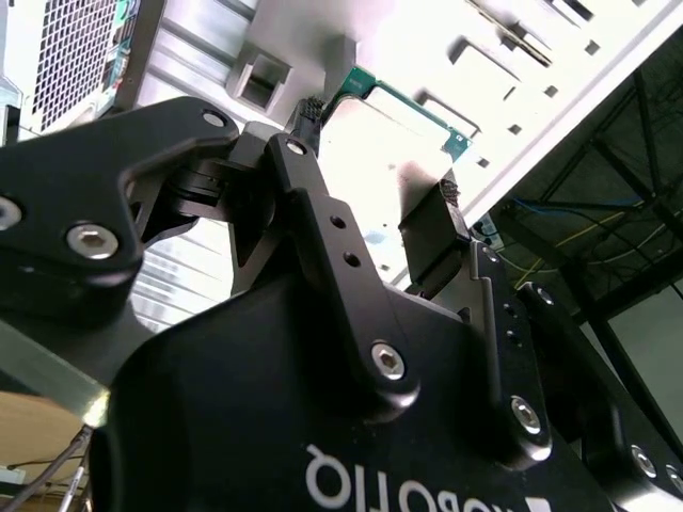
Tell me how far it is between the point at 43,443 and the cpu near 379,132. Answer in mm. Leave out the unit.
1330
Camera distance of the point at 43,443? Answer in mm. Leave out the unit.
1082
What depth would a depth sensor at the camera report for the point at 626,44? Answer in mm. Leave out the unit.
324
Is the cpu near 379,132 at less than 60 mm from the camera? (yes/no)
no
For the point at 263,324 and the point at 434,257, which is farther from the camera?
point at 434,257
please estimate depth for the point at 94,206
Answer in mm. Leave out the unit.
68
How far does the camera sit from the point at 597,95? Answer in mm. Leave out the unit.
350
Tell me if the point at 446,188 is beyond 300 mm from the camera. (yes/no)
no
